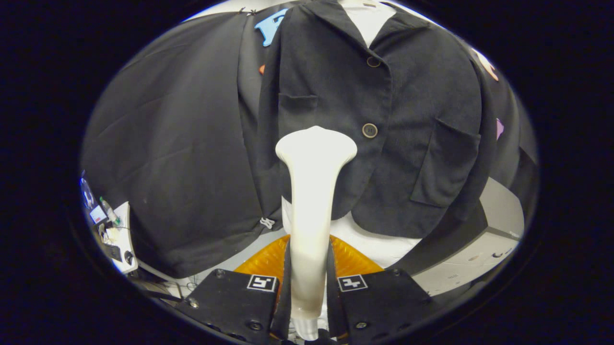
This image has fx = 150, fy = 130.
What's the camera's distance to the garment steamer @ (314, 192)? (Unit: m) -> 0.130
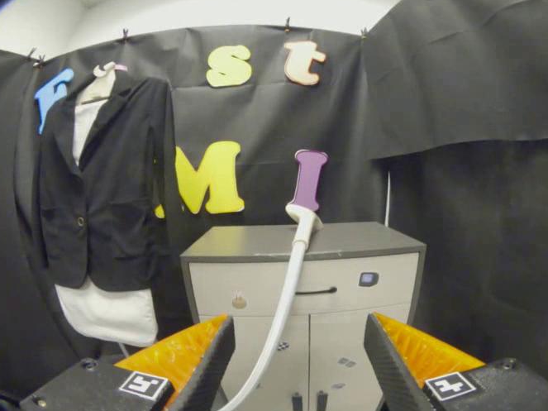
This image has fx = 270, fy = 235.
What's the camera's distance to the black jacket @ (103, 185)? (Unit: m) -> 0.548
